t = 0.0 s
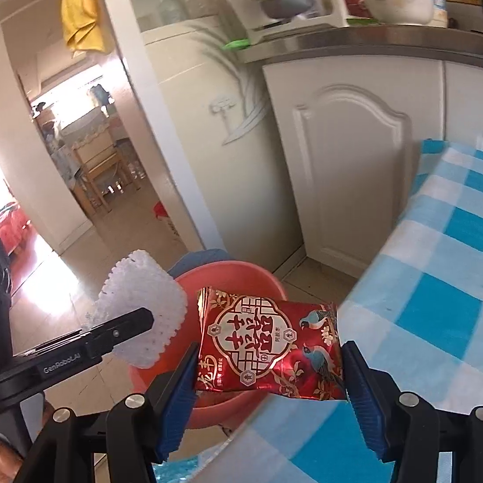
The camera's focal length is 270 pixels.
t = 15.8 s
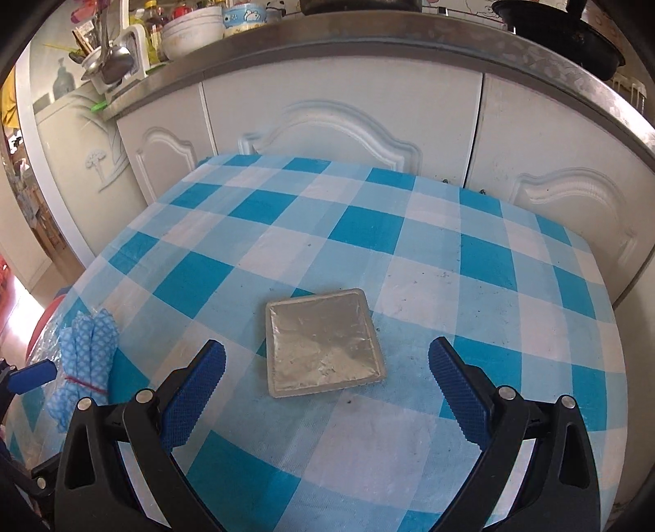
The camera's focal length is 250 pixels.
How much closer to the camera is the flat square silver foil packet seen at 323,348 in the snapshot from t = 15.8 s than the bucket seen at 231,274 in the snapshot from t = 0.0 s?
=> 249 mm
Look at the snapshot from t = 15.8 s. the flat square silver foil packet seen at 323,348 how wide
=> 64 mm
